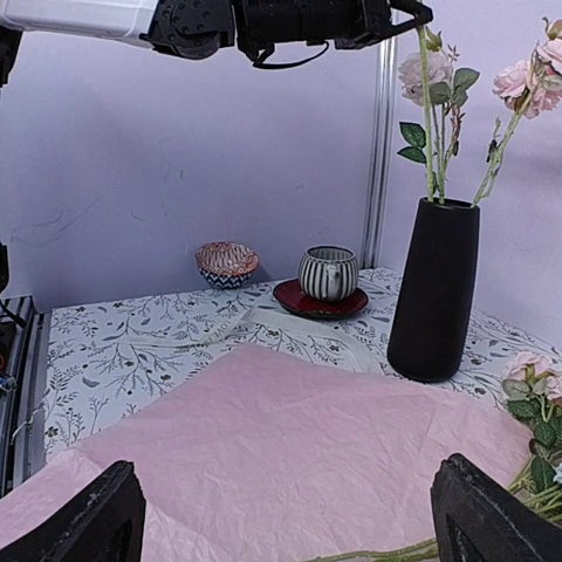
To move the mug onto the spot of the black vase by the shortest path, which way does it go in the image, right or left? right
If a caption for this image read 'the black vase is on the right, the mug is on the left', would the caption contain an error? no
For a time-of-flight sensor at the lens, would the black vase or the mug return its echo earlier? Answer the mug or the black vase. the black vase
